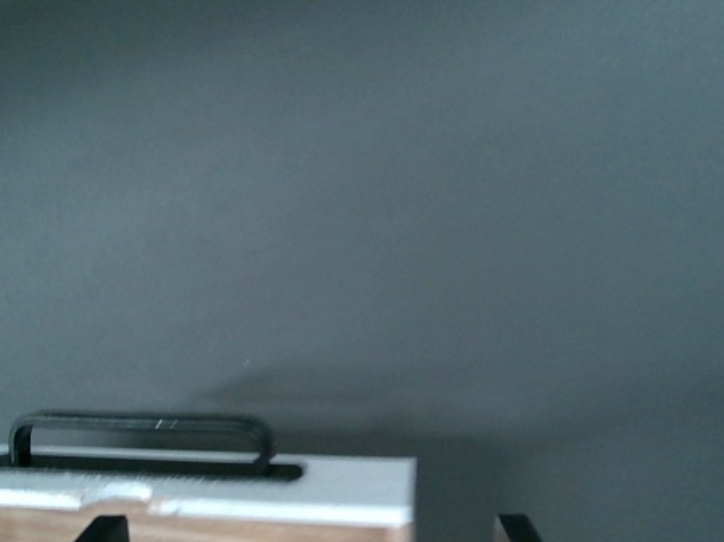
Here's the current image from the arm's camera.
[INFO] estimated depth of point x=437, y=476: 491 millimeters.
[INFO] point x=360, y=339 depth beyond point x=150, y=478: 142 millimeters.
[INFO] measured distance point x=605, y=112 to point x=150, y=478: 398 millimeters.
